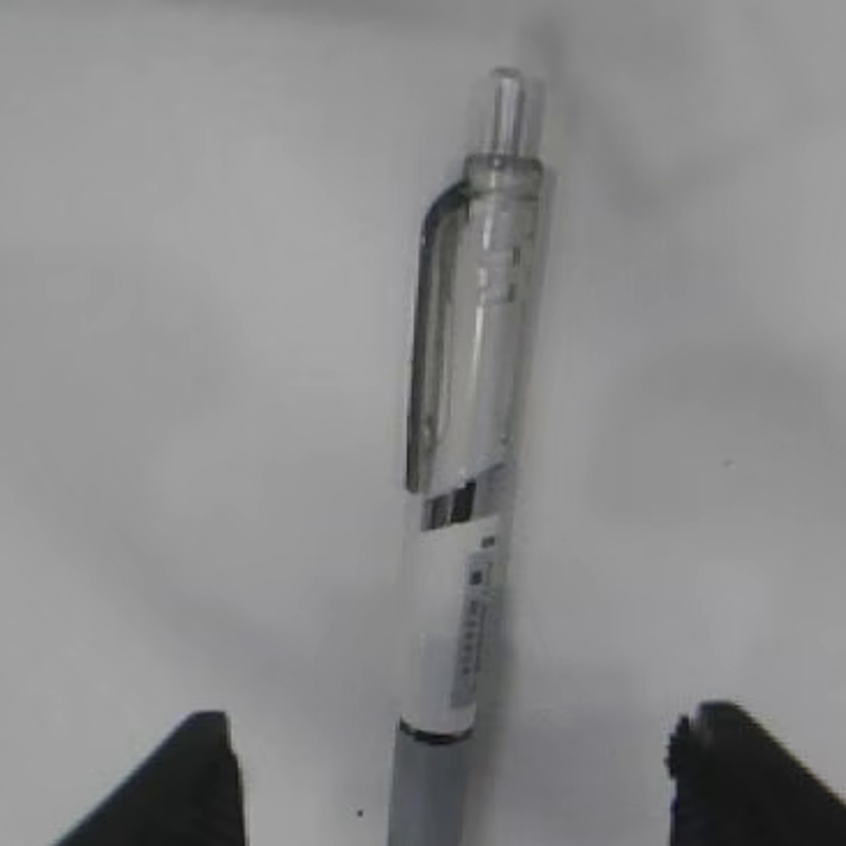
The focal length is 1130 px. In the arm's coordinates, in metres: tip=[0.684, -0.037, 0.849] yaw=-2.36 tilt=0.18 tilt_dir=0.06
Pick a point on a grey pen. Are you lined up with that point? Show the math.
Grey pen: at (475, 273)
Spot straight below the gripper: (489, 568)
Error right in the image ≈ -0.003 m
Error up in the image ≈ 0.042 m
Image right, in the arm's axes = (cos(yaw), sin(yaw)) = (cos(-2.36), sin(-2.36)) = (-0.710, -0.704)
Image up, in the arm's axes = (-sin(yaw), cos(yaw)) = (0.704, -0.710)
Move = error right * image right + error up * image up = -0.003 * (-0.710, -0.704) + 0.042 * (0.704, -0.710) = (0.032, -0.028) m
New position = tip + move = (0.684, -0.037) + (0.032, -0.028) = (0.716, -0.065) m
Distance to move = sqrt(0.032^2 + (-0.028)^2) = 0.043 m
Lined up (within 0.02 m)? 0.043 >= 0.02, so no
